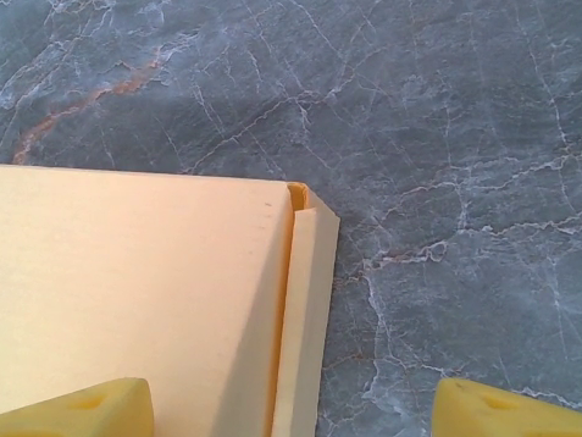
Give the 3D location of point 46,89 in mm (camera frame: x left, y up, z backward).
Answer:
(105, 55, -204)

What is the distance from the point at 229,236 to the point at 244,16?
9.6 cm

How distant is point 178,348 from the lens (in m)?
0.110

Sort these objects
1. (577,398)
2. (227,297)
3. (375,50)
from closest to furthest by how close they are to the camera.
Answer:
(227,297) → (577,398) → (375,50)

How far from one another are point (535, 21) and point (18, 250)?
169 mm

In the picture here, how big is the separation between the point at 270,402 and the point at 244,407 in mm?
14

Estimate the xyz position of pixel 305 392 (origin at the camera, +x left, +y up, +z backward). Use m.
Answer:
(-0.004, -0.051, -0.139)

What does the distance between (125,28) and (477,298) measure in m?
0.167

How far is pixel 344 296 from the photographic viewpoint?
159 mm

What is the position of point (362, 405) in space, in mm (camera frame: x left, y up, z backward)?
(-24, -61, -156)

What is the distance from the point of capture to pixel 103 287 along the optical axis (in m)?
0.123

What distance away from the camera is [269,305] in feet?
0.392

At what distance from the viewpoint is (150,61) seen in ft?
0.617

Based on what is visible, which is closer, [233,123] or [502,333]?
[502,333]

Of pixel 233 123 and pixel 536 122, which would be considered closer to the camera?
pixel 536 122

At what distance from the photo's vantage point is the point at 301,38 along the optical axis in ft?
0.554

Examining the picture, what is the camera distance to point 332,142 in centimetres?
16.4

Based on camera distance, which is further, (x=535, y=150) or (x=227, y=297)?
(x=535, y=150)

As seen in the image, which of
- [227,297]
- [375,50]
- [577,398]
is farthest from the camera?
[375,50]

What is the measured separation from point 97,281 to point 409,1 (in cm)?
13.1

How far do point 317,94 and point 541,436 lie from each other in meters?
0.125

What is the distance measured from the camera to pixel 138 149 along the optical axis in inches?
7.38

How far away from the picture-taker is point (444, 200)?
15.1 centimetres
